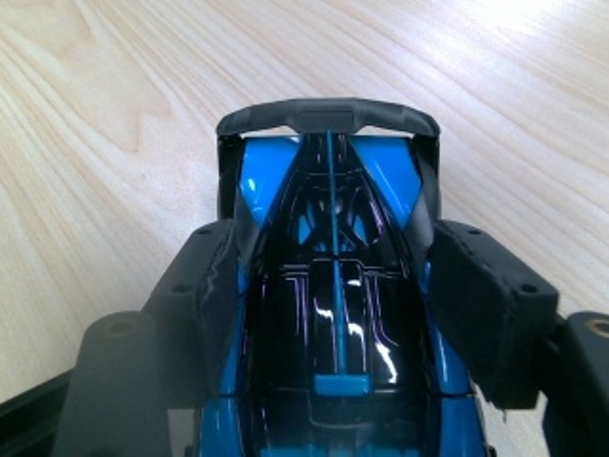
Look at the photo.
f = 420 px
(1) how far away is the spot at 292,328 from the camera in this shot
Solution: ~8.6 cm
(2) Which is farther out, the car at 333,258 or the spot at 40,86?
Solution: the spot at 40,86
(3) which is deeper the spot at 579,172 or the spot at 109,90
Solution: the spot at 109,90
